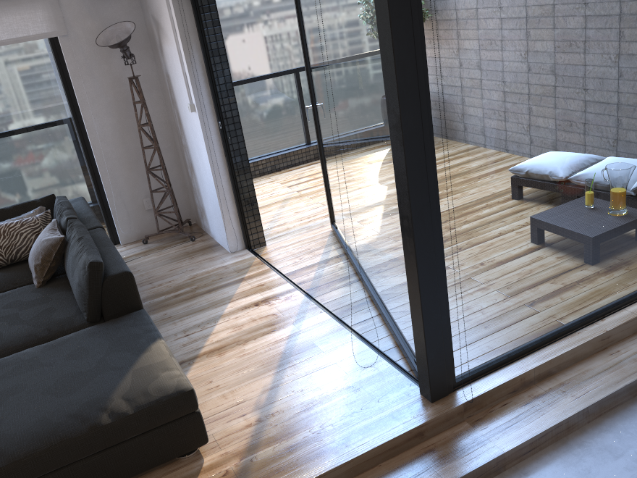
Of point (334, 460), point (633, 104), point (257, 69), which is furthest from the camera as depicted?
point (257, 69)

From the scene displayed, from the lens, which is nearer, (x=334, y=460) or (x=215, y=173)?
(x=334, y=460)

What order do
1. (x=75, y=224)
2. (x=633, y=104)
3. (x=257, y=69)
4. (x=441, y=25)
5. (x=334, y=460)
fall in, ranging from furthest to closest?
(x=257, y=69)
(x=75, y=224)
(x=633, y=104)
(x=334, y=460)
(x=441, y=25)

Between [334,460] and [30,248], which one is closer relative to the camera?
[334,460]

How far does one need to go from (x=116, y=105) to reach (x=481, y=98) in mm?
3664

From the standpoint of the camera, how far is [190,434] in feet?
9.49

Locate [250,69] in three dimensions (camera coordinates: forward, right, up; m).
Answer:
(41.80, -4.41, 10.96)

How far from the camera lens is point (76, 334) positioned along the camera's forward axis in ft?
11.4

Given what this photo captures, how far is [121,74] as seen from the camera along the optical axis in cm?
540

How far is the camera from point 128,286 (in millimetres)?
3623

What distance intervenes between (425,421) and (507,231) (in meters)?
0.95

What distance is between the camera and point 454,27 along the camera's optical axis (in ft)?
8.37

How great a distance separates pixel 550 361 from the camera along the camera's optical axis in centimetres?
318

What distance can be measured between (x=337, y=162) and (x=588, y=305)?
1897 millimetres

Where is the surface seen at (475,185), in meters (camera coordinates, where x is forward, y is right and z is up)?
(2.82, 0.70, 0.24)

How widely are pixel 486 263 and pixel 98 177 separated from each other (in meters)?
3.79

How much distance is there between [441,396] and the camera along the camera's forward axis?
9.92 feet

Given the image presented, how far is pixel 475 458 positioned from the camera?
2766 mm

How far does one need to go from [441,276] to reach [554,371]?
0.91 meters

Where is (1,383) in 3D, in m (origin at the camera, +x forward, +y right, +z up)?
(3.09, -1.51, -0.69)

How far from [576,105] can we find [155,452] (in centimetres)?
248

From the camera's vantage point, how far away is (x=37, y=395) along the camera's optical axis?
2922 millimetres
